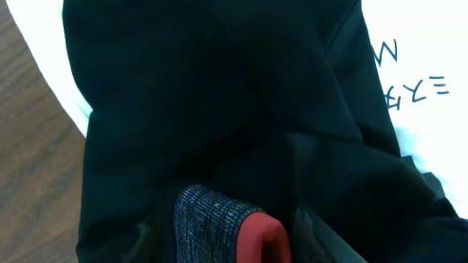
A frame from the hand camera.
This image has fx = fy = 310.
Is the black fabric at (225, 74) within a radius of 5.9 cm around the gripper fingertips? Nope
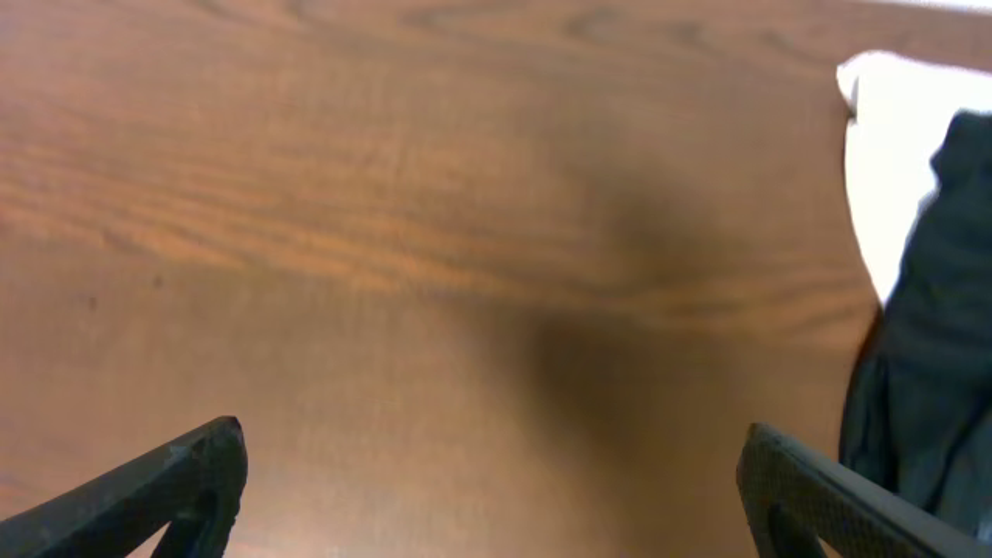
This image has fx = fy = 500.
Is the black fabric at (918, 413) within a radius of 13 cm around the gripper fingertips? Nope
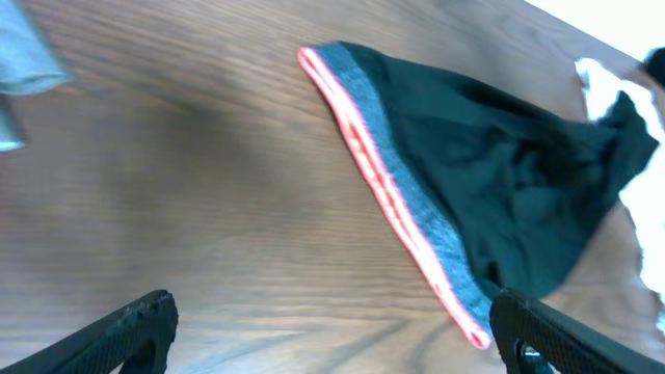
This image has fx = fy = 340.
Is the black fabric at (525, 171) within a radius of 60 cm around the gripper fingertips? Yep
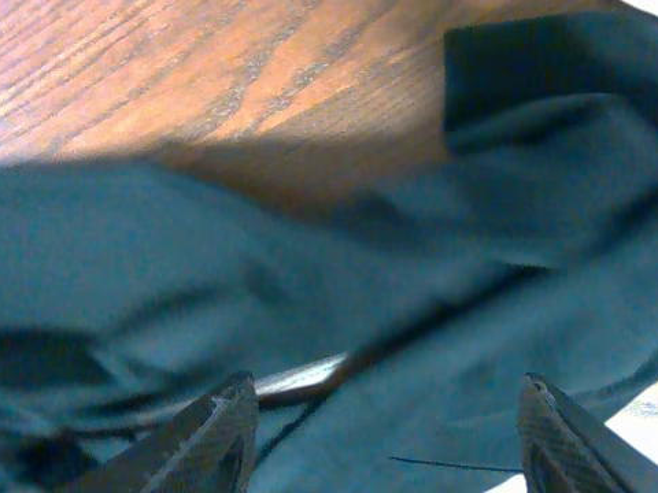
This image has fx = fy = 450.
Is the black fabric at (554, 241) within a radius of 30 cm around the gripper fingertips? Yep
